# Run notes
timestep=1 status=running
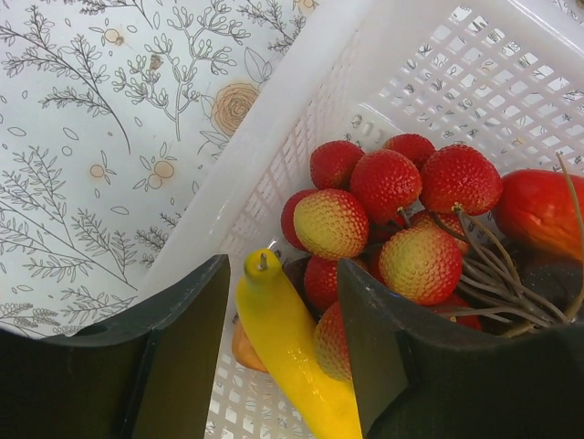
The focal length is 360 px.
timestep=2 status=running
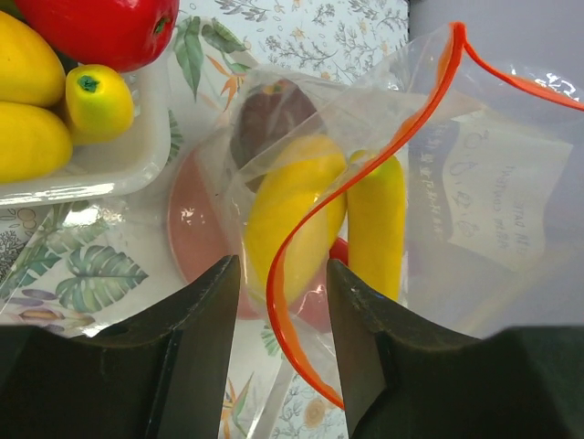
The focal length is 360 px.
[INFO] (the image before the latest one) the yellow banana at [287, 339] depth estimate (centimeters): 17.4
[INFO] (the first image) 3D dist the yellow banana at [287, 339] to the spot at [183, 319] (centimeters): 9.8
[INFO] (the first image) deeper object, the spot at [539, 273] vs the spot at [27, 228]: spot at [27, 228]
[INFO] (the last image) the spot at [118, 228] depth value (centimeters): 30.8
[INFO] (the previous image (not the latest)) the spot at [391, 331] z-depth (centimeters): 7.6
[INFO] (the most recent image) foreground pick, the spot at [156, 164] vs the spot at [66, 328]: spot at [156, 164]
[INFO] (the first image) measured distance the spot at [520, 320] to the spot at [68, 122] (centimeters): 28.5
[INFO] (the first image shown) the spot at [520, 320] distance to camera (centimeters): 17.6
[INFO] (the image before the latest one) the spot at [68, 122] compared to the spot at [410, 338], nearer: spot at [410, 338]
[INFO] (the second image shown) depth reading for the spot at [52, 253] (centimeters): 27.6
